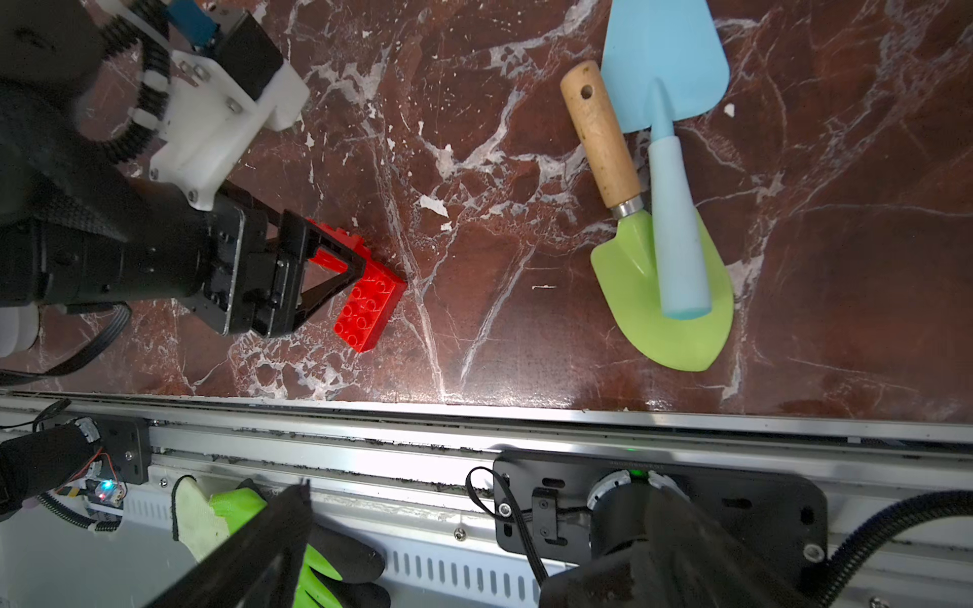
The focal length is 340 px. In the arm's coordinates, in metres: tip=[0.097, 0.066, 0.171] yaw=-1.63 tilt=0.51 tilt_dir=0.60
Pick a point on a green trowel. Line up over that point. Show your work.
Green trowel: pixel (639, 294)
Going straight down, the gripper lands at: (544, 363)
Gap right in the image ≈ 0.061 m
Gap up in the image ≈ 0.049 m
Image right, in the arm's axes = (cos(yaw), sin(yaw)) = (cos(-1.63), sin(-1.63)) = (-0.059, -0.998)
Image up, in the arm's axes = (-sin(yaw), cos(yaw)) = (0.998, -0.059)
Move = gap right × image right + gap up × image up = 0.061 × (-0.059, -0.998) + 0.049 × (0.998, -0.059) = (0.045, -0.064) m
New position = tip + move = (0.097, 0.066) + (0.045, -0.064) = (0.142, 0.002) m
Distance to move = √(0.045² + (-0.064)²) = 0.078 m
Already lined up (within 0.02 m)? 0.078 ≥ 0.02, so no
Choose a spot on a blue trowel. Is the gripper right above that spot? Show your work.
Blue trowel: pixel (663, 64)
Going straight down, the gripper lands at: (544, 363)
Gap right in the image ≈ 0.071 m
Gap up in the image ≈ 0.182 m
Image right, in the arm's axes = (cos(yaw), sin(yaw)) = (cos(-1.63), sin(-1.63)) = (-0.059, -0.998)
Image up, in the arm's axes = (-sin(yaw), cos(yaw)) = (0.998, -0.059)
Move = gap right × image right + gap up × image up = 0.071 × (-0.059, -0.998) + 0.182 × (0.998, -0.059) = (0.177, -0.082) m
New position = tip + move = (0.097, 0.066) + (0.177, -0.082) = (0.274, -0.016) m
Distance to move = √(0.177² + (-0.082)²) = 0.195 m
Lined up (within 0.02 m)? 0.195 ≥ 0.02, so no
